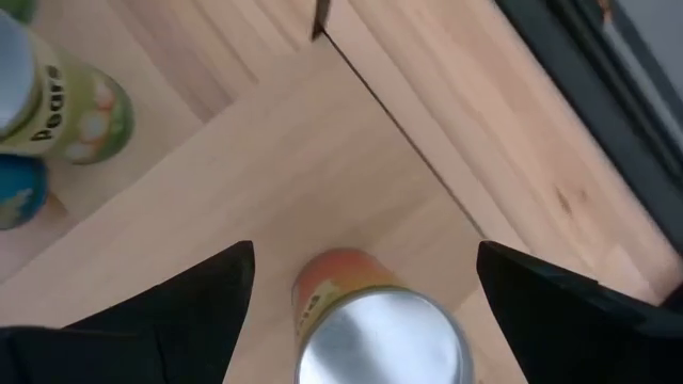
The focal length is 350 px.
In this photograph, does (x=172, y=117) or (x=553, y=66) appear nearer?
(x=172, y=117)

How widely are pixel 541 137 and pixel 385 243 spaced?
179mm

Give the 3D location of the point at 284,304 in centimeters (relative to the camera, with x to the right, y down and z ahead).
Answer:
(-3.5, 7.0, 22.0)

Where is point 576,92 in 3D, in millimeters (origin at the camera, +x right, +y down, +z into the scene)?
(205, -89, 296)

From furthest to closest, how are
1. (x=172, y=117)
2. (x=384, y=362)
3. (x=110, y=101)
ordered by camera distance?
(x=172, y=117)
(x=110, y=101)
(x=384, y=362)

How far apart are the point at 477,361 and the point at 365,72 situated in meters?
0.254

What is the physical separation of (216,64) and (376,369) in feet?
0.766

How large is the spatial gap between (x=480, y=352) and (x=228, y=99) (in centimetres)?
28.6

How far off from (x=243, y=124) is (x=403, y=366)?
0.164m

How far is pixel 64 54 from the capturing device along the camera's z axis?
0.573 feet

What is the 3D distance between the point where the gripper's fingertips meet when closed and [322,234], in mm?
116

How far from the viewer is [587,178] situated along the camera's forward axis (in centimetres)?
30.3

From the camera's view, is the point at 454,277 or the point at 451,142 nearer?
the point at 454,277

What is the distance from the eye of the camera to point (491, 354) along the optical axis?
28.8cm

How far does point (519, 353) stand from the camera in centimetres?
8.8

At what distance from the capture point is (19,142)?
0.162 metres

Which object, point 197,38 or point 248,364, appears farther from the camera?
point 197,38

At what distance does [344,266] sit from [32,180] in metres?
0.209

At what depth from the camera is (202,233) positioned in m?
0.213

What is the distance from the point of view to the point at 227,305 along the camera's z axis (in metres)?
0.085

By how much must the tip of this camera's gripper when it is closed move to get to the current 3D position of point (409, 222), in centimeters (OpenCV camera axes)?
(3.6, 0.0, 12.2)

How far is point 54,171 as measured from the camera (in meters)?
0.242

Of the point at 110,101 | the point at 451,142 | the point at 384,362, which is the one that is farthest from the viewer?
the point at 451,142

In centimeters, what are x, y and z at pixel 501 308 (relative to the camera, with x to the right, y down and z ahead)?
(4.5, 3.1, 9.5)

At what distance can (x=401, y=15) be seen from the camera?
277 mm

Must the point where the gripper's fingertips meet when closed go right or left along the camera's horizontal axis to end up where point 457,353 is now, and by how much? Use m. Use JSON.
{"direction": "right", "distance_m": 0.032}

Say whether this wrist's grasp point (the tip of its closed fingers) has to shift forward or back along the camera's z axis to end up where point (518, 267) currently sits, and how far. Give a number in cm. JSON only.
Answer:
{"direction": "back", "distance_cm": 2.2}
